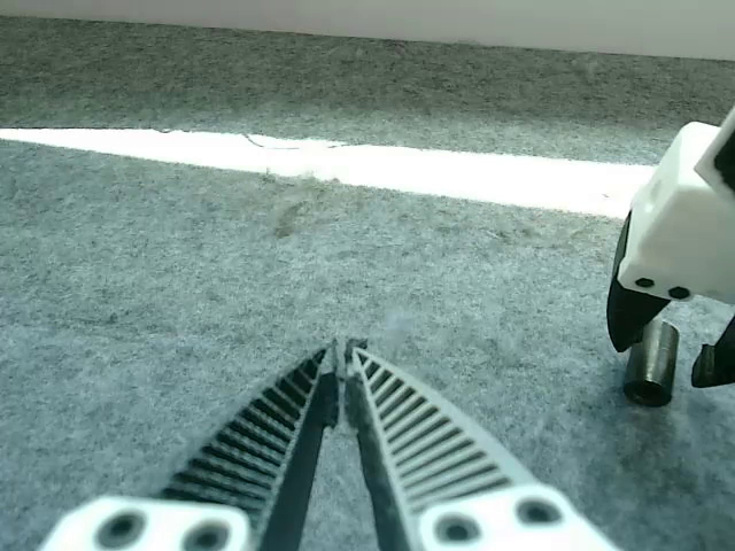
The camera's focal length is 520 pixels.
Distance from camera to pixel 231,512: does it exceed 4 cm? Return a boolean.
True
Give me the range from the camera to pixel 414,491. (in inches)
3.2 in
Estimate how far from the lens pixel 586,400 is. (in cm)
21.8 cm
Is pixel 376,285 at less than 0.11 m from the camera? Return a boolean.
False
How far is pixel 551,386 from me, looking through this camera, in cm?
22.2 cm
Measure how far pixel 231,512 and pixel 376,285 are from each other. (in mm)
187 mm
